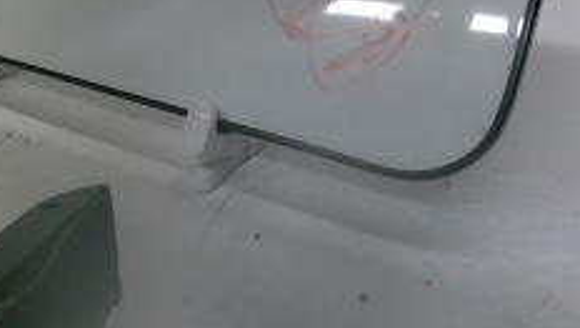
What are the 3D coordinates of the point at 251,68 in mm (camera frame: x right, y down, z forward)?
(-14, -35, 205)

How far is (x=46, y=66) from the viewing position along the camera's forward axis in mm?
253

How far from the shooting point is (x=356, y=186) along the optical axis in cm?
21.5

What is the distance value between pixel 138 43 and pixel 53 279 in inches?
6.83

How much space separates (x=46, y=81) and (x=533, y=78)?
25.7 centimetres

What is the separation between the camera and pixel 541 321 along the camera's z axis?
0.527ft

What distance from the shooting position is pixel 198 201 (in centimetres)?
21.7

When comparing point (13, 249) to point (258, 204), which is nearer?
point (13, 249)

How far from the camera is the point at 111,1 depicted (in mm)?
237

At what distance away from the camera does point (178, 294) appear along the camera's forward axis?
18.2 cm

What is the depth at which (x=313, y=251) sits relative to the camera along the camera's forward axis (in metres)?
0.191

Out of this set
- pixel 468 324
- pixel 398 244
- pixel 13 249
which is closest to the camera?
pixel 13 249

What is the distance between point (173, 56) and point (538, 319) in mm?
163

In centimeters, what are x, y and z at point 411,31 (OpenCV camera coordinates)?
(4.0, -4.4, 18.0)

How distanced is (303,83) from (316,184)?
0.044 m

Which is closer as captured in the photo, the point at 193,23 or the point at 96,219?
the point at 96,219

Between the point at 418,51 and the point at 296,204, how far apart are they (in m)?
0.073

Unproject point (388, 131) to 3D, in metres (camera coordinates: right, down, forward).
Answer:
(0.033, -0.011, 0.180)

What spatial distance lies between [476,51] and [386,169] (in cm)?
4.7

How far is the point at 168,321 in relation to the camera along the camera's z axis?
0.174 metres

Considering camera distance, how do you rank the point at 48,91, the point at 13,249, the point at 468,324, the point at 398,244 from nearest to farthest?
the point at 13,249 → the point at 468,324 → the point at 398,244 → the point at 48,91

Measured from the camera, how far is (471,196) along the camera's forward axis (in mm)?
206

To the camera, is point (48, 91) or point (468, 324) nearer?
point (468, 324)
